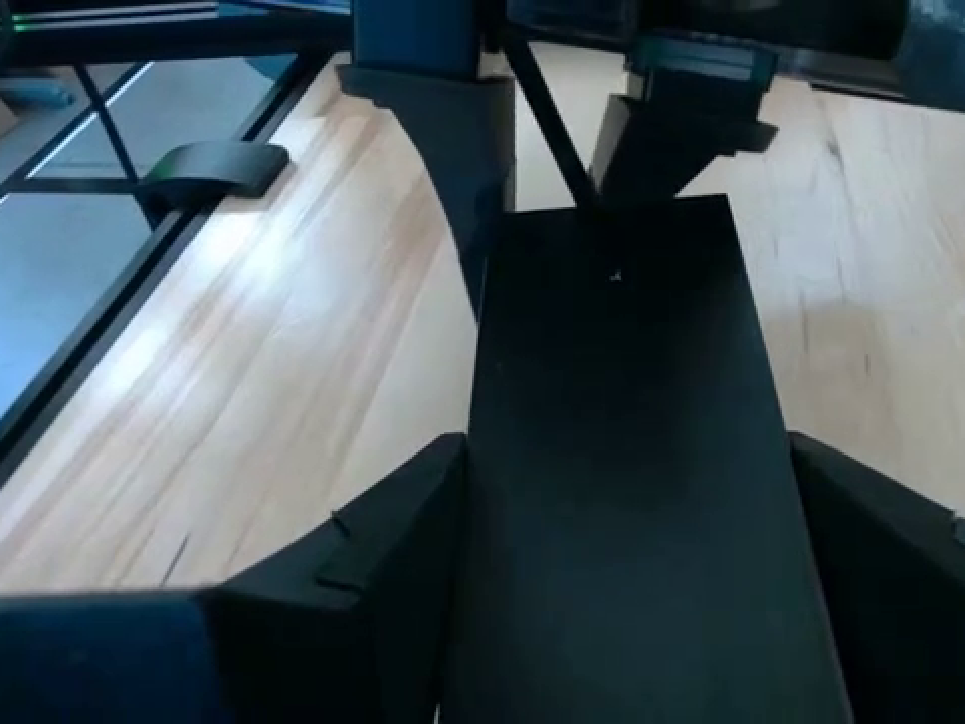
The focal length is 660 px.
camera depth of the black strip at (17, 433) (m)	0.19
the black strip at (17, 433) left/right of gripper	left
